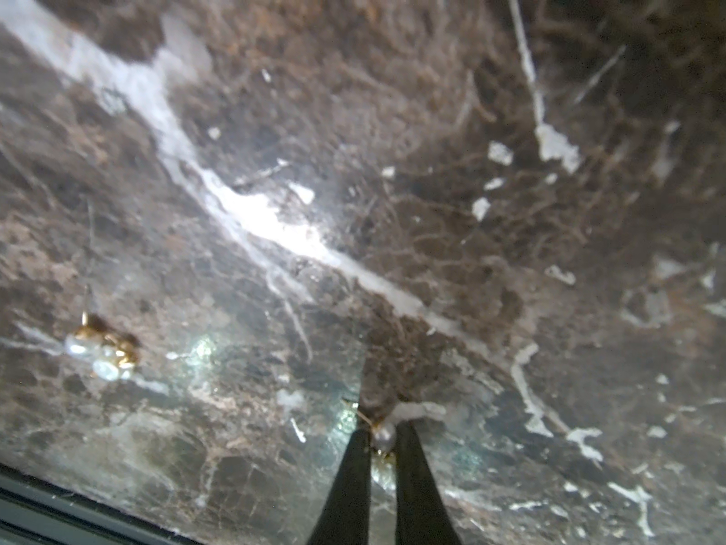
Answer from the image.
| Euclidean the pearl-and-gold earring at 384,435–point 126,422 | 9.2cm |
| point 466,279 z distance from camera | 7.0cm |
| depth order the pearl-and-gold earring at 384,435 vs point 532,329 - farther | the pearl-and-gold earring at 384,435 |
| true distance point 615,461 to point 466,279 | 7.5cm |
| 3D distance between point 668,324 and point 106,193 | 13.6cm |
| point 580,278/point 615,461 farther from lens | point 615,461 |
